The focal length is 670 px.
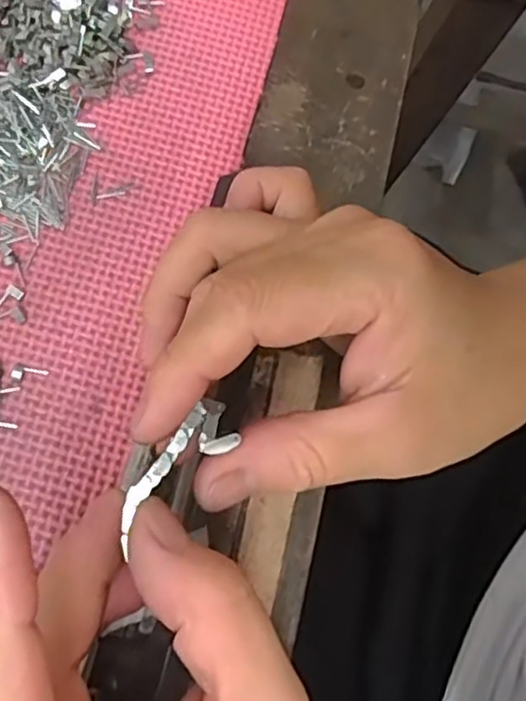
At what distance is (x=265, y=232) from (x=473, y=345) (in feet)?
0.218

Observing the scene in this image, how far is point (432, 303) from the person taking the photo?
176mm

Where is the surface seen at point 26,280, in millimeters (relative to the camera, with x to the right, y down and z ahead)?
(-85, -25, 233)

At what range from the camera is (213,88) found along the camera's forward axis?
26.1 cm

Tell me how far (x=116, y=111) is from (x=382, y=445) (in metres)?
0.164

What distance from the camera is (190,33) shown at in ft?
0.869

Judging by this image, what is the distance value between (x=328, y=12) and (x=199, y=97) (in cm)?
8.5

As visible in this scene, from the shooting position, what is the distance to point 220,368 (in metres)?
0.170

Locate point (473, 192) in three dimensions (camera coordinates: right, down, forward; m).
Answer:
(0.336, -0.256, 1.085)

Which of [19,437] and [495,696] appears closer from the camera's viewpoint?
[19,437]

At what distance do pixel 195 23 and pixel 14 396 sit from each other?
169mm

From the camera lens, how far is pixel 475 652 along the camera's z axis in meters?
0.313

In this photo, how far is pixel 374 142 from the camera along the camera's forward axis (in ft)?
0.930

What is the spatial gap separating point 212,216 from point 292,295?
4.8 centimetres

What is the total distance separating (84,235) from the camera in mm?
240

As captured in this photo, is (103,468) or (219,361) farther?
(103,468)

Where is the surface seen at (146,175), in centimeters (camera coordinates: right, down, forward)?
(-4.5, -6.8, 24.9)

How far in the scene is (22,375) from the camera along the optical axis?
22.5 cm

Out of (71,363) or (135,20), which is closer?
(71,363)

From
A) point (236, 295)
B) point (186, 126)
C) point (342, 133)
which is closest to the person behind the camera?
point (236, 295)

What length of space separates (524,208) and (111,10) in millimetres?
979

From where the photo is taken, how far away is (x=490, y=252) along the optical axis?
1.037 m

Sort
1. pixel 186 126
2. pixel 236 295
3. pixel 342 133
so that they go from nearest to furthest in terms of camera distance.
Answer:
pixel 236 295 → pixel 186 126 → pixel 342 133
